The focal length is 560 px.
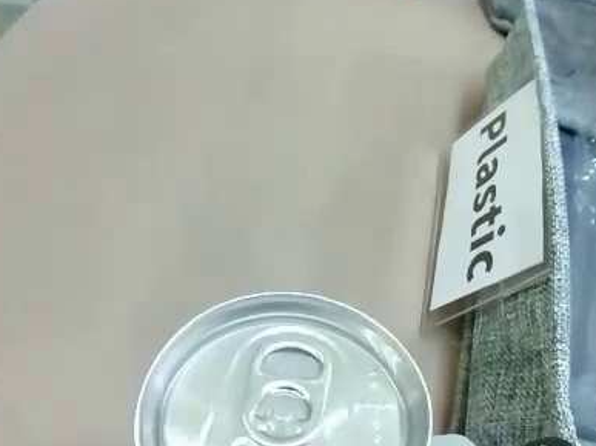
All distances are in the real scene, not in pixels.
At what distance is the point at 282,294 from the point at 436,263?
0.565 feet

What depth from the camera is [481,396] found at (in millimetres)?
211

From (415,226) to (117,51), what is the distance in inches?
8.11

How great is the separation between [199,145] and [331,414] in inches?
8.42

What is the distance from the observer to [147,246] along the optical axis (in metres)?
0.26

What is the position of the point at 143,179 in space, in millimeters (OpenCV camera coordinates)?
(-78, -23, 276)

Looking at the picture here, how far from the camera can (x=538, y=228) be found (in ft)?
0.69

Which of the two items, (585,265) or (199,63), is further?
(199,63)

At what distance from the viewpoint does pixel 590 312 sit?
0.27 m

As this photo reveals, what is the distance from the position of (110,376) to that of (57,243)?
0.233ft

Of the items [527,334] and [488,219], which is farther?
[488,219]

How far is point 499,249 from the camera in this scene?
22.9 centimetres

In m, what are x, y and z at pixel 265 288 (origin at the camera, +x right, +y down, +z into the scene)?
(-0.015, 0.030, 0.255)

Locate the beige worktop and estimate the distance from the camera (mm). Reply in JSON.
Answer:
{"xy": [143, 160], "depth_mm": 282}

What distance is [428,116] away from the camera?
34.1 centimetres

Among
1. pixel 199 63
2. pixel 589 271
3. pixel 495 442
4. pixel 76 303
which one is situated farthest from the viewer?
pixel 199 63

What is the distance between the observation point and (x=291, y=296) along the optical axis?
0.395 feet

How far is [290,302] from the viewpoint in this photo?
120 mm
